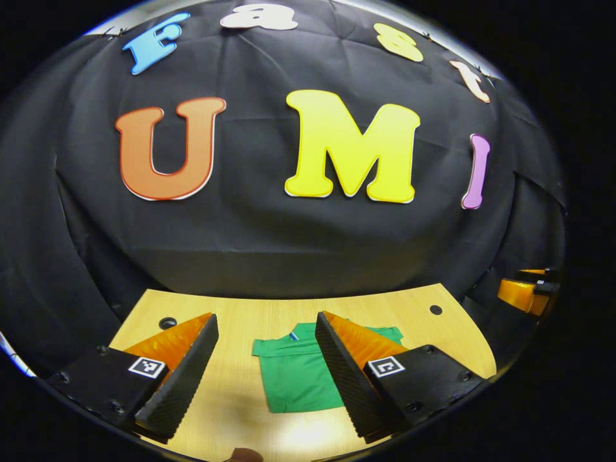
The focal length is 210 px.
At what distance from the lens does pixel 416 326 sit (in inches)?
19.24

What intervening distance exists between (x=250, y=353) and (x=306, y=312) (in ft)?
0.669

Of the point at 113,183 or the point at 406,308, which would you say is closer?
the point at 113,183

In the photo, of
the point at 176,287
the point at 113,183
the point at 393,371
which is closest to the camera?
the point at 393,371

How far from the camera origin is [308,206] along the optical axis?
18.91 inches

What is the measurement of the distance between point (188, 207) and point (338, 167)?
14.72 inches

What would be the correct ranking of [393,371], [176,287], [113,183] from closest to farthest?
[393,371] < [113,183] < [176,287]

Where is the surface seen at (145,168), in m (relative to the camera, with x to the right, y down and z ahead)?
(-0.390, -0.184, 0.368)

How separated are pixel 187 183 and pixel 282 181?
0.224 m

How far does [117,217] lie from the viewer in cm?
39.2

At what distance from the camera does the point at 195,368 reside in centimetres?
8.2

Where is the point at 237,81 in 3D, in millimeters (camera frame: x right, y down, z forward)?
(-142, -405, 342)

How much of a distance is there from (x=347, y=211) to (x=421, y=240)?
0.296 meters

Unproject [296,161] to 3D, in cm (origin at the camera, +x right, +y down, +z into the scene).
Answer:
(-2.1, -17.8, 43.9)

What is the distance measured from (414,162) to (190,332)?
0.617 m

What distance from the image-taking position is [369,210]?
20.19 inches

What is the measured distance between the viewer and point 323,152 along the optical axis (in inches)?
17.25

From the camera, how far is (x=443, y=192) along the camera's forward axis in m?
0.547

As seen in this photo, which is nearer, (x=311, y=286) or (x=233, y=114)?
(x=233, y=114)

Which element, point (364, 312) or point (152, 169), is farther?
point (364, 312)

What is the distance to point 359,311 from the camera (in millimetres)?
552

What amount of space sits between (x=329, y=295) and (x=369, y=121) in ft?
1.834

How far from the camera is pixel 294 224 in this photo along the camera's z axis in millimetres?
491
